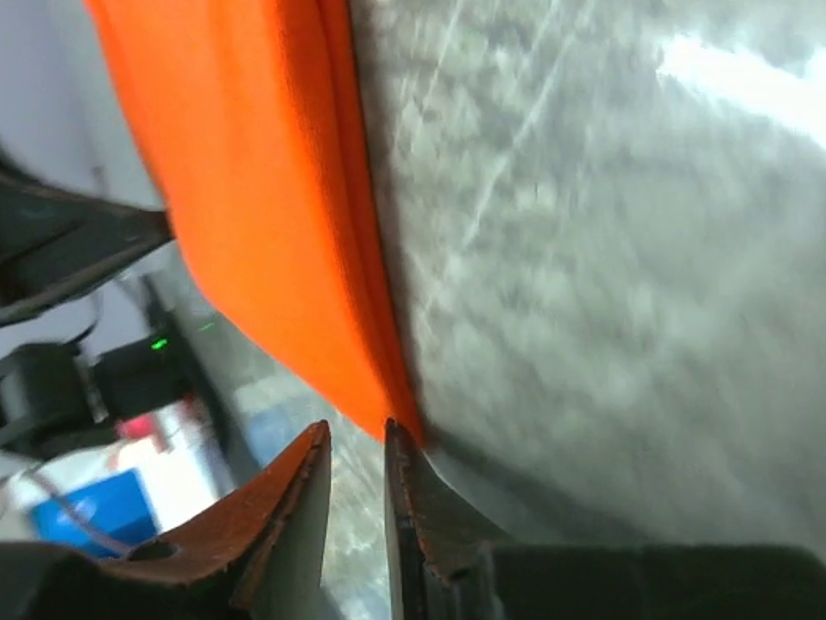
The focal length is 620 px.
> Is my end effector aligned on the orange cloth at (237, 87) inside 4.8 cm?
No
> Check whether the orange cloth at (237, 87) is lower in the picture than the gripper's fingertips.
No
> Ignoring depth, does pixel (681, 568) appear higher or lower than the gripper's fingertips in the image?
Lower
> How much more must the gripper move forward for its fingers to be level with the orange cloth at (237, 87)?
About 0.049 m
